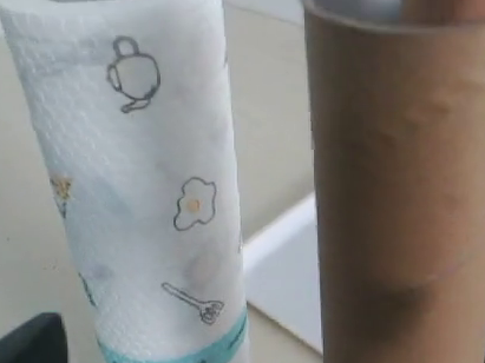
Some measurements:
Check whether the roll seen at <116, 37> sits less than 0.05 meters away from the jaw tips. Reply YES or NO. NO
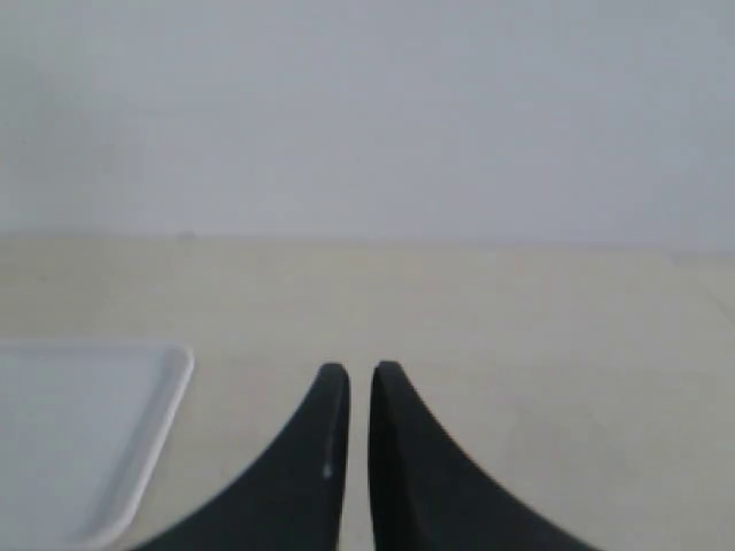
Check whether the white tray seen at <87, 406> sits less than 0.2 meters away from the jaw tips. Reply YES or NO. NO
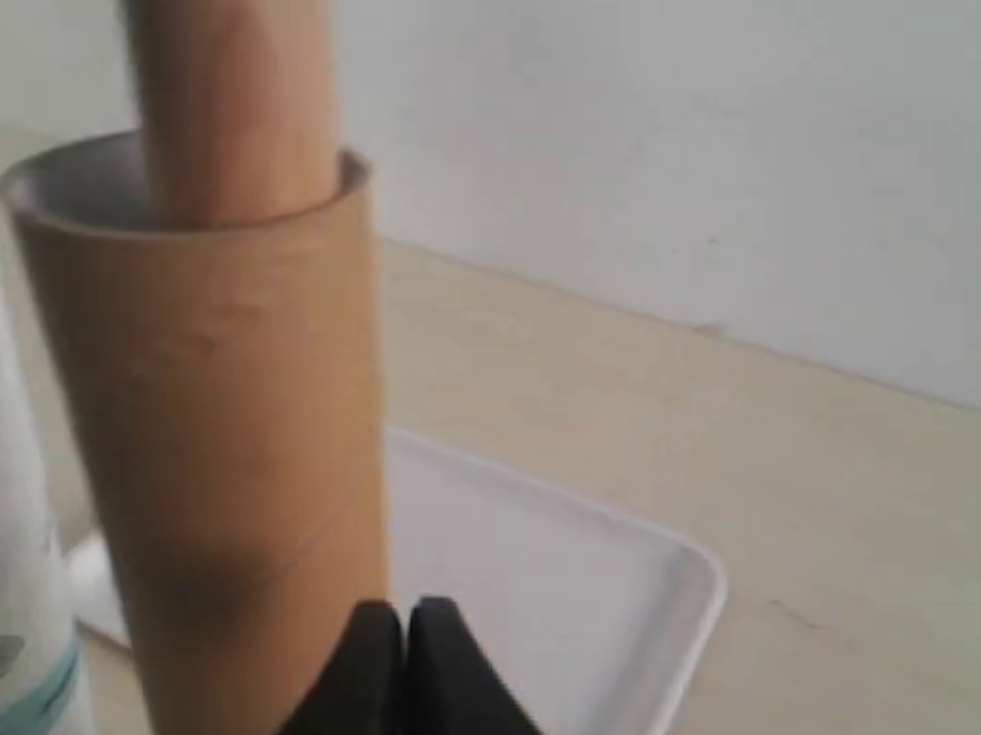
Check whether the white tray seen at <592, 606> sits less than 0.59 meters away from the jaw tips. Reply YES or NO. YES
